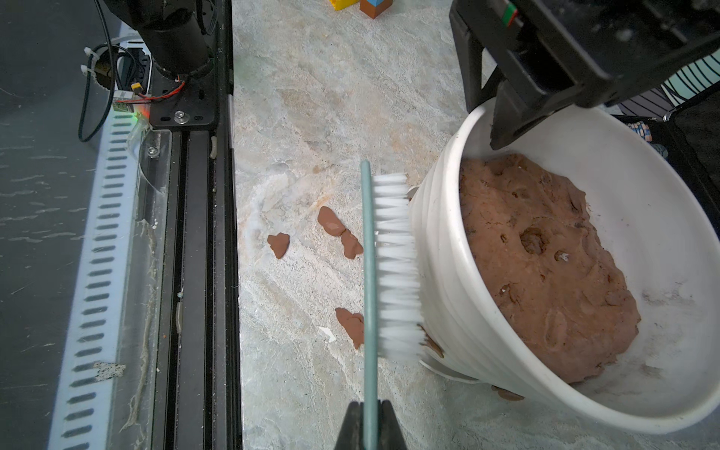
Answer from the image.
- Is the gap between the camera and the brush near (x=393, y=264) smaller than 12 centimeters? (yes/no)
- Yes
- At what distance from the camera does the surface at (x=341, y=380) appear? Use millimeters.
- 253 millimeters, roughly.
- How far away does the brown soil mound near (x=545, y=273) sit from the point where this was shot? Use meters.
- About 0.160 meters from the camera.
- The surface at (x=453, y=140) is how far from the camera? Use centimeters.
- That's 13.8 centimeters.
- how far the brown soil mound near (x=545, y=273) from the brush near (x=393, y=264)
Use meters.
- Roughly 0.123 meters.
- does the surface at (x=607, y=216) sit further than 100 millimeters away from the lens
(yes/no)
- Yes
